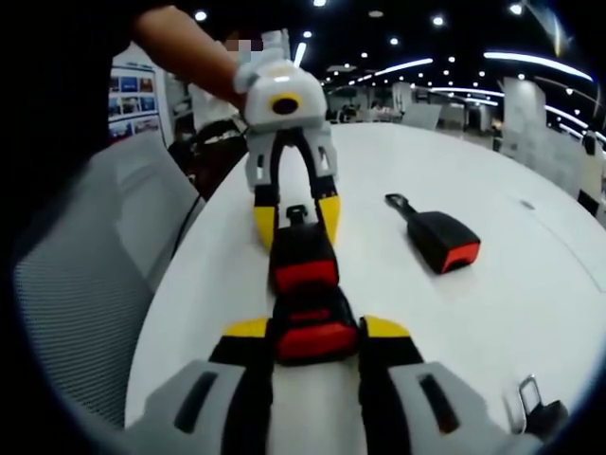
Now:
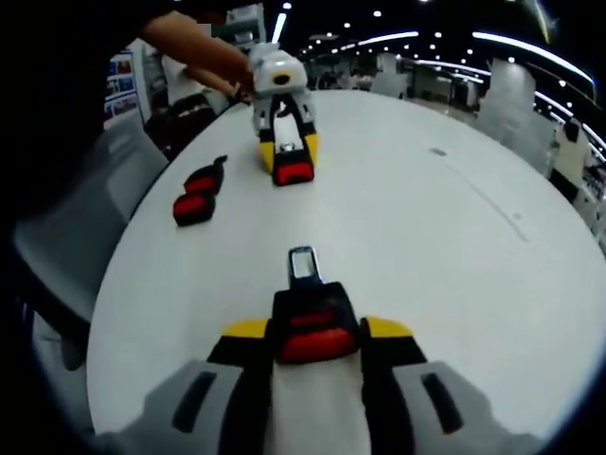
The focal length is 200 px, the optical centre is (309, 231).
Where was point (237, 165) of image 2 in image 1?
hidden
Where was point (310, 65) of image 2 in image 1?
[329, 98]
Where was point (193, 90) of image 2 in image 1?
[222, 115]
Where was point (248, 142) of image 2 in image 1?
hidden
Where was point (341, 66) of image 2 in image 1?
[359, 99]
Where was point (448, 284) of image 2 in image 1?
out of view
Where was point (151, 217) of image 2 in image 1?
[195, 311]
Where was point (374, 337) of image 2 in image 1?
on the gripper
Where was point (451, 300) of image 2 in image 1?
out of view
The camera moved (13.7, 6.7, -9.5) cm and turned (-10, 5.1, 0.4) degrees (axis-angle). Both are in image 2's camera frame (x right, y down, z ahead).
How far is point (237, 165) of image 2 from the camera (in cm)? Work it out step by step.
Match in image 1: hidden, so can't triangulate
Estimated depth ≈ 32.2 cm
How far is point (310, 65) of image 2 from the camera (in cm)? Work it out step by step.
Match in image 1: (329, 98)
Lens distortion: too large to triangulate
Estimated depth ≈ 447.9 cm
